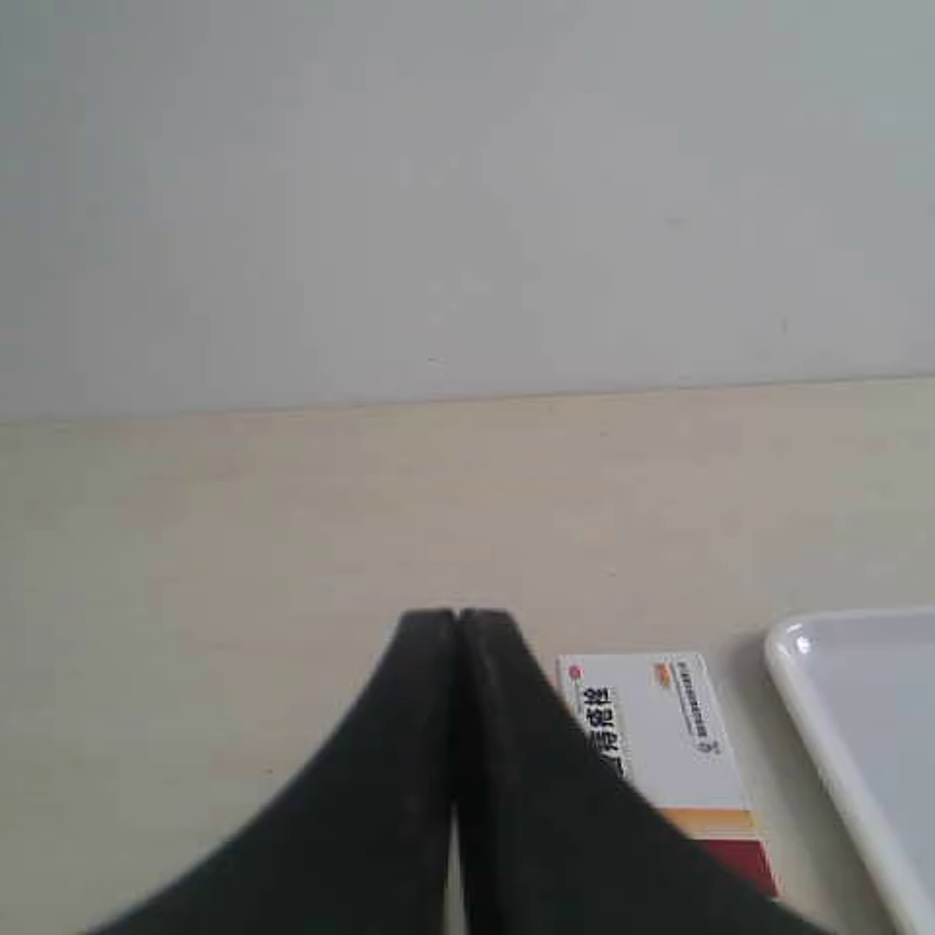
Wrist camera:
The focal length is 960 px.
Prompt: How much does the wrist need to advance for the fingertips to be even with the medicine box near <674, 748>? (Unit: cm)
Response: roughly 21.3 cm

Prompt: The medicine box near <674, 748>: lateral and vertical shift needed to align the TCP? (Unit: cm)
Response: right 8.5 cm and down 18.3 cm

